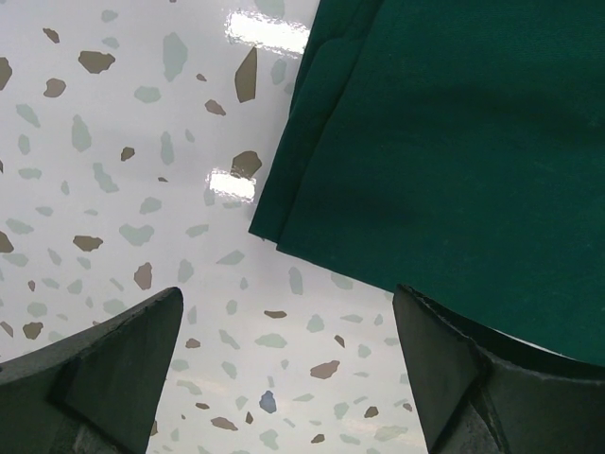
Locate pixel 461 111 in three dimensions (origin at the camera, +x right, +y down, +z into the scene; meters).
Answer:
(0.073, -0.057, 0.175)

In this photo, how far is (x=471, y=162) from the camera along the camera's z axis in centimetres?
18.4

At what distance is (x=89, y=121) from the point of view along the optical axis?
0.20 metres

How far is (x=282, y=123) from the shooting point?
0.19 meters

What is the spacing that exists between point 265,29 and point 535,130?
13.8cm

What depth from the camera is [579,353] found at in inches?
8.65

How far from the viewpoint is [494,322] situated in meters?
0.22

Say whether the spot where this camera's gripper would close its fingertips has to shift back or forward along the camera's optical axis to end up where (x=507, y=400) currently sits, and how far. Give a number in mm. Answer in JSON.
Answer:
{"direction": "back", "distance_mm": 81}

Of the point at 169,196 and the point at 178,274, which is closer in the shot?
the point at 169,196

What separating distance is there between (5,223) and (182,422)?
0.19m

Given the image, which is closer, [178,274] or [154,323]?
[154,323]

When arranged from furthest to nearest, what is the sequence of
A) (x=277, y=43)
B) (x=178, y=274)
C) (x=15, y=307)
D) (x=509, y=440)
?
(x=15, y=307)
(x=178, y=274)
(x=277, y=43)
(x=509, y=440)

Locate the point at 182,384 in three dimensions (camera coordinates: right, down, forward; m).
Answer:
(-0.092, 0.112, 0.267)

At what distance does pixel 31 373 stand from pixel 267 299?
0.536 ft

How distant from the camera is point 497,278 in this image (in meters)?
0.21

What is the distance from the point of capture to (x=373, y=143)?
0.18m

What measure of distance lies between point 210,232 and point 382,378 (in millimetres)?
148

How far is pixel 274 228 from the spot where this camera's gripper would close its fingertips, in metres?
0.07

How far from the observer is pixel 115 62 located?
185 mm

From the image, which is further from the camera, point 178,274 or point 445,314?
point 178,274

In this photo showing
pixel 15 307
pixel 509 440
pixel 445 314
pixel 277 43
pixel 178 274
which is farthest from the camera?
pixel 15 307

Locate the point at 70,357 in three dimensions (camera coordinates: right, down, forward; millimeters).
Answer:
(-52, 28, 80)

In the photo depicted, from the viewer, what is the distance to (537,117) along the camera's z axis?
17.3 cm

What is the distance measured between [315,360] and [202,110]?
170mm

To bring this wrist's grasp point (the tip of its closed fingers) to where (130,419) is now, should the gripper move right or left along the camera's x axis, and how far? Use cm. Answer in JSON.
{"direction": "left", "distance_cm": 4.2}

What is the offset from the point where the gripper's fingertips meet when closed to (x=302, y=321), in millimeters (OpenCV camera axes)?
(4, 33, 86)

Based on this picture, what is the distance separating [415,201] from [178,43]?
0.470ft
